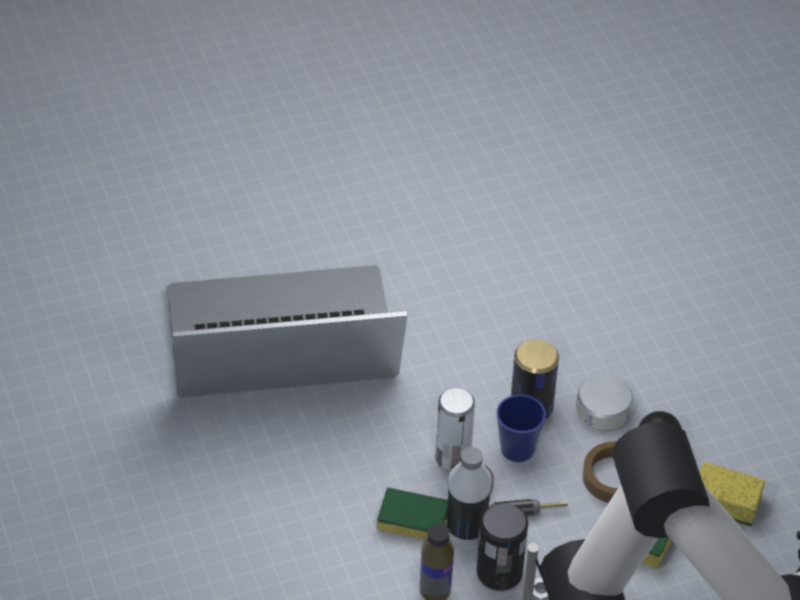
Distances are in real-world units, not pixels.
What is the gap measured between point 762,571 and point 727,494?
43.3cm

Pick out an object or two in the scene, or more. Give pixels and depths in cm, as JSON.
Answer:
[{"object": "can", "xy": [604, 402], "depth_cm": 327.5}]

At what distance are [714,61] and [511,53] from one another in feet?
1.166

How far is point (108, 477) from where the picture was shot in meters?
3.205

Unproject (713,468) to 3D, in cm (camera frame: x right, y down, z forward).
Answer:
(45.4, 24.4, 318.8)

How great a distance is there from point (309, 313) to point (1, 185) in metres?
0.586

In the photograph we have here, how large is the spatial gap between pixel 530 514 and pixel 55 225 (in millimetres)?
939

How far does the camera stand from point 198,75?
379.7 cm

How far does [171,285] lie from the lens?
3447 mm

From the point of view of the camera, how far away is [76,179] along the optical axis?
3.619m

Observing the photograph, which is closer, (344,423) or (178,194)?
(344,423)

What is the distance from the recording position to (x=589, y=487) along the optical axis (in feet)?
10.493

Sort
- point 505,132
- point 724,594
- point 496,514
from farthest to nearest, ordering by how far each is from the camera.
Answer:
point 505,132, point 496,514, point 724,594

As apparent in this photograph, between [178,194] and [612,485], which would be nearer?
[612,485]

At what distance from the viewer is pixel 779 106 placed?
3775 mm

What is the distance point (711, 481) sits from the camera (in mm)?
3172

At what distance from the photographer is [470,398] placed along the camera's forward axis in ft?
10.321

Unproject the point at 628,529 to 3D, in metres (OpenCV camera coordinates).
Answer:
(0.289, 0.290, 2.782)
